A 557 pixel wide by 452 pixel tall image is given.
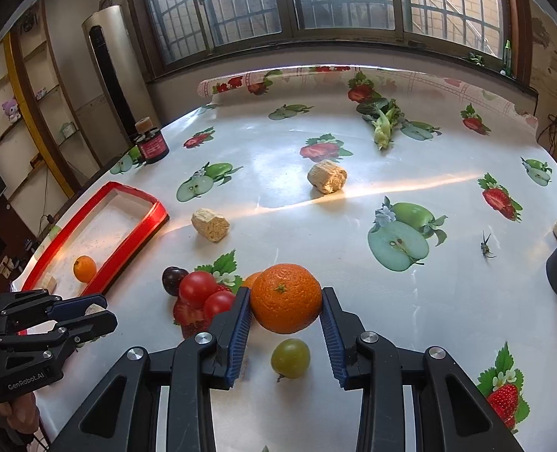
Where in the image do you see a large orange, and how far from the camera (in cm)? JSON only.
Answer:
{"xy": [285, 297], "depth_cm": 10.4}

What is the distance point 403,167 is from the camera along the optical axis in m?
0.272

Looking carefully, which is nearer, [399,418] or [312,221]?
[399,418]

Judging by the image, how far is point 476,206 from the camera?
0.205m

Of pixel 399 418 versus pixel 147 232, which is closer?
pixel 399 418

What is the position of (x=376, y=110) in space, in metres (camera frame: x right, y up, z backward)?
(0.176, 0.211, -0.361)

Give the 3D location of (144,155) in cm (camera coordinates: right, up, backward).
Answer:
(-27.5, 14.6, -40.9)

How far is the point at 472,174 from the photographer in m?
0.242

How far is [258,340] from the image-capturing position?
0.527 feet

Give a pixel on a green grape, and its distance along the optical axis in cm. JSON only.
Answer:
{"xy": [290, 358], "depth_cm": 12.9}

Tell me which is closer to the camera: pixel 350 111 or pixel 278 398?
pixel 278 398

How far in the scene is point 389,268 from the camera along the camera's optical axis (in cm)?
18.1

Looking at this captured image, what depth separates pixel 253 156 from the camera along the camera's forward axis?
0.344m

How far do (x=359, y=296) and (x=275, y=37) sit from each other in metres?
1.555

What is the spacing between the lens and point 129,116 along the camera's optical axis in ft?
4.915

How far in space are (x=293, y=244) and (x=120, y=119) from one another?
207.5cm

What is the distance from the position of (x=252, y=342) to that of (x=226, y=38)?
1926mm

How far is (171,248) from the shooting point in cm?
24.3

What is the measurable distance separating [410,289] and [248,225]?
169 millimetres
